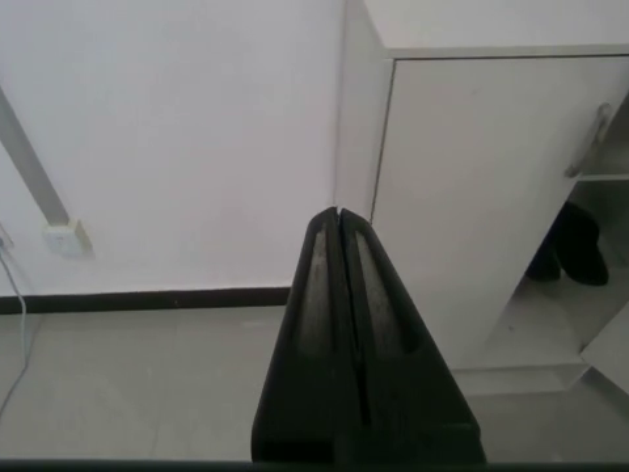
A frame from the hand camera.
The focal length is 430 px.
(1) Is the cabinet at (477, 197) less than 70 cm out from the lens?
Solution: yes
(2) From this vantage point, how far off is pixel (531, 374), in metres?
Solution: 0.921 m
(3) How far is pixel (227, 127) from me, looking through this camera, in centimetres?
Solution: 69.8 cm
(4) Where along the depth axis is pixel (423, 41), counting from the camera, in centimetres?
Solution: 35.8 cm
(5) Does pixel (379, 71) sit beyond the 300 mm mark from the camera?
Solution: yes
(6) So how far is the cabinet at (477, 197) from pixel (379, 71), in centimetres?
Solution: 19.1 cm
